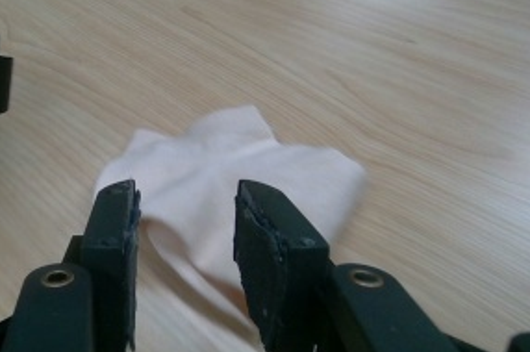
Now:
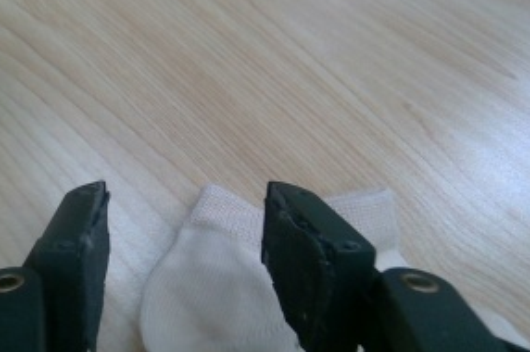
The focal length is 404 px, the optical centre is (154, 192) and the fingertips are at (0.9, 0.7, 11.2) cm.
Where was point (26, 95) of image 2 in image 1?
[64, 103]
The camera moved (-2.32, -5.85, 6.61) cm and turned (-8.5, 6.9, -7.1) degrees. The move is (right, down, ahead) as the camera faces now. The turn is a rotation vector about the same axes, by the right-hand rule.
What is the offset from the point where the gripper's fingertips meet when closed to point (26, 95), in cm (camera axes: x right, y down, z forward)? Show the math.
Same point in image 1: (64, 103)
Lens distortion: small
With the camera's turn undone = (64, 103) rotated by (8.5, -6.9, 7.1) degrees = (22, 19)
Parallax in y = 19 − 95 = -76 px
Pixels from centre = 19 − 192 = -173 px
Depth = (focal length × move down − pixels from centre × move ahead) / parallax = (404 × (-5.85) − (-173) × 6.61) / (-76) = (-2363.4 − (-1143.53)) / (-76) = -1219.87 / (-76) = 16.1 cm
Right of the camera = (x − centre x) × depth / focal length = (26 − 154) × 16.1 / 404 = -5.1 cm
Down from the camera = (y − centre y) × depth / focal length = (95 − 192) × 16.1 / 404 = -3.9 cm
From the fingertips = (right, down, depth) − fingertips = (-5.1, -3.9, 16.1) − (0.9, 0.7, 11.2) = (-6.0, -4.6, 4.9) cm
Between the fingers? no
